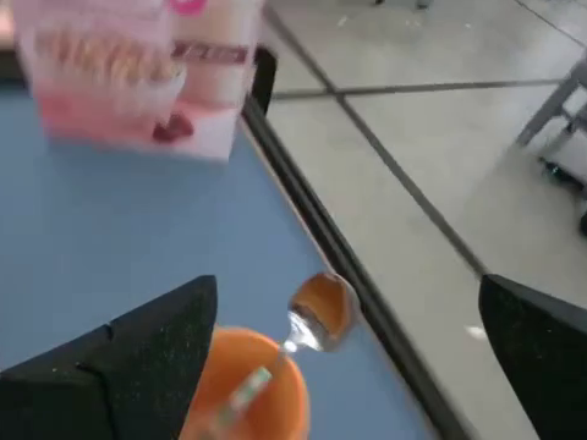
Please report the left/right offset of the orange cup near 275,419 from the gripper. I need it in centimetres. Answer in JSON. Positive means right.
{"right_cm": -2.9}

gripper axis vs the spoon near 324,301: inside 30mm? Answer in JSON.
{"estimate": false}

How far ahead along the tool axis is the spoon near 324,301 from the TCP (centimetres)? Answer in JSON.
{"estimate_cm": 8.2}

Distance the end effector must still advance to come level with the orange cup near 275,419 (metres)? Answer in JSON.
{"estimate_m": 0.068}

